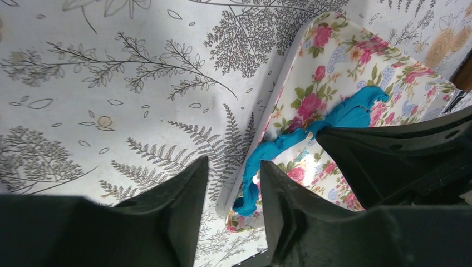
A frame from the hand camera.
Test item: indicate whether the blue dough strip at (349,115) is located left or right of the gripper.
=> Right
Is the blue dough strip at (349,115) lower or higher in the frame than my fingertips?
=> Higher
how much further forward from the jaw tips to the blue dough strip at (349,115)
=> Approximately 9.3 cm
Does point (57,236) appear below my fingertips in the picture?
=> Yes
